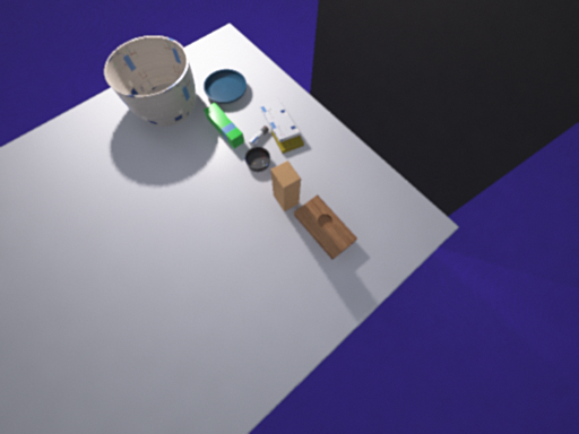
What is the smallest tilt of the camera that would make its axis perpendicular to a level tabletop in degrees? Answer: 22 deg
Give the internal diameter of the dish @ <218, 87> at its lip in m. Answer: 0.09 metres
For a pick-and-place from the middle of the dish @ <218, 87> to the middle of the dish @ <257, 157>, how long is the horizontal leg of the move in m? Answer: 0.20 metres
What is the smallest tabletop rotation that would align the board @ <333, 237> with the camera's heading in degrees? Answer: 39 deg
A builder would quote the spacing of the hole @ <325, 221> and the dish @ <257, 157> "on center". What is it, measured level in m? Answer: 0.18 metres
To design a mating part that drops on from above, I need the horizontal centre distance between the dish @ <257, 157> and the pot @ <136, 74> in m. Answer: 0.25 metres
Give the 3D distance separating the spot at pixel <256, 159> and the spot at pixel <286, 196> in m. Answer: 0.14 metres
